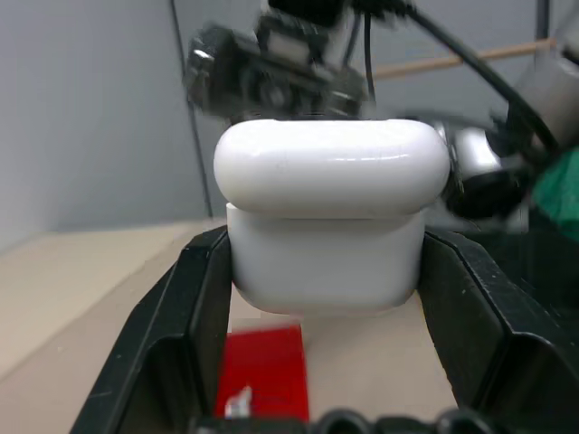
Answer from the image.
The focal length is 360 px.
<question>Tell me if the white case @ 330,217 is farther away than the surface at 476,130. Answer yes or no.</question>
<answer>no</answer>
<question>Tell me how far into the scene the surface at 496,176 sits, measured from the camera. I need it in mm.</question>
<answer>286 millimetres</answer>
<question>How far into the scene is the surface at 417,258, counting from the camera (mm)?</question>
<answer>86 millimetres</answer>
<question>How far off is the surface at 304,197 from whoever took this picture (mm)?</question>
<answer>74 millimetres</answer>
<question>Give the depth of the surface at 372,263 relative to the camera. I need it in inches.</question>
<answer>3.3 inches</answer>
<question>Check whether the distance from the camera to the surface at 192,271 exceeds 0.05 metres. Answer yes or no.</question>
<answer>yes</answer>
